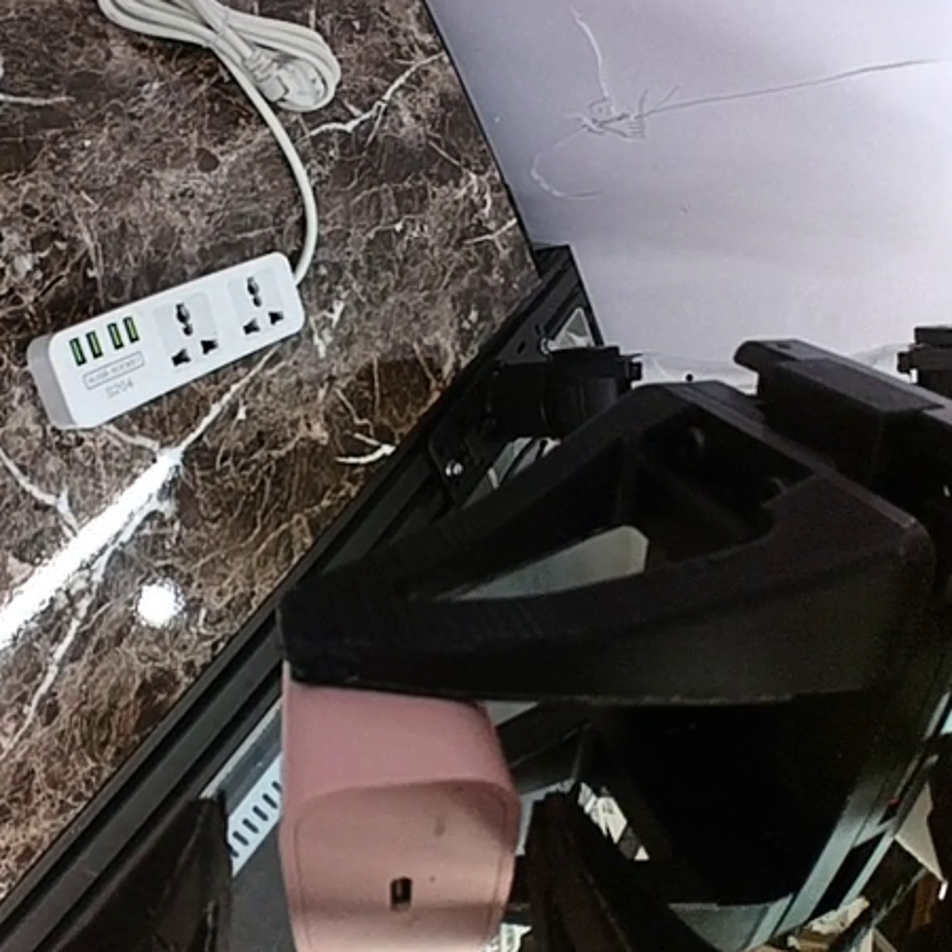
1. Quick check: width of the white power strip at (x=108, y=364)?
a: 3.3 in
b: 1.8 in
b
